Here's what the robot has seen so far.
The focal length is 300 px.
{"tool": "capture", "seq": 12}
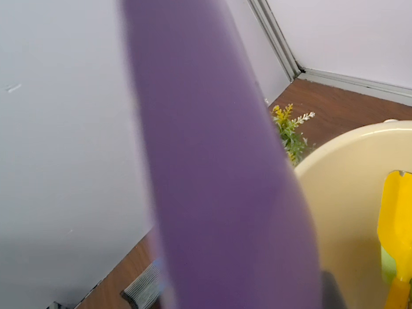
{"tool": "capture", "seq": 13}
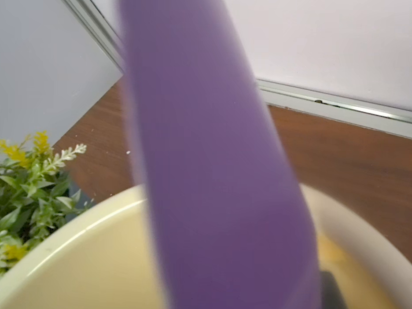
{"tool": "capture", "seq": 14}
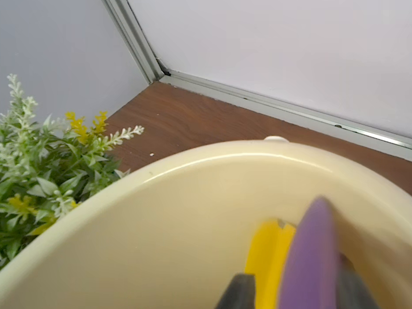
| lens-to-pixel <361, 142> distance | 367 millimetres |
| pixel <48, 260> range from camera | 159 millimetres |
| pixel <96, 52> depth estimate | 584 millimetres |
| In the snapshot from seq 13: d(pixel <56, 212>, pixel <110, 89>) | 430 millimetres |
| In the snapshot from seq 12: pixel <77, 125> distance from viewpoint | 605 millimetres |
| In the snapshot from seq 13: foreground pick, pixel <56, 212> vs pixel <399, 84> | Pixel <56, 212> |
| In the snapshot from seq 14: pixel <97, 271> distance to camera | 170 millimetres |
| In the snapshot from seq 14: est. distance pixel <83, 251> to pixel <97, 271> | 13 millimetres |
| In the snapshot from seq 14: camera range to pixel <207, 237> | 181 millimetres |
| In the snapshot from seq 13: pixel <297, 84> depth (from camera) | 385 millimetres |
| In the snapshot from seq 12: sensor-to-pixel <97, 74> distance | 585 millimetres |
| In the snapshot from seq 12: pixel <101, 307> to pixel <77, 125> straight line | 317 millimetres |
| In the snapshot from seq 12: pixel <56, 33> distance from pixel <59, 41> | 12 millimetres |
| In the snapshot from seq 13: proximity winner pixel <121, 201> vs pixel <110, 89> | Pixel <121, 201> |
